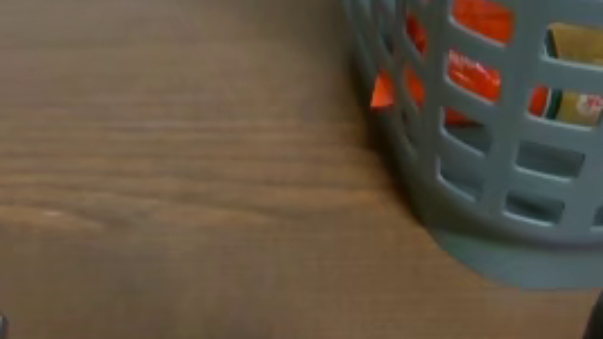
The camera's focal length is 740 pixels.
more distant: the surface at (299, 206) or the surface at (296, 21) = surface at (296, 21)
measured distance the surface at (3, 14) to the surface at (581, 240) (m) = 0.346
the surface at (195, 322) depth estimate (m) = 0.282
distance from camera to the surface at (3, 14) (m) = 0.436
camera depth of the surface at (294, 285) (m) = 0.299
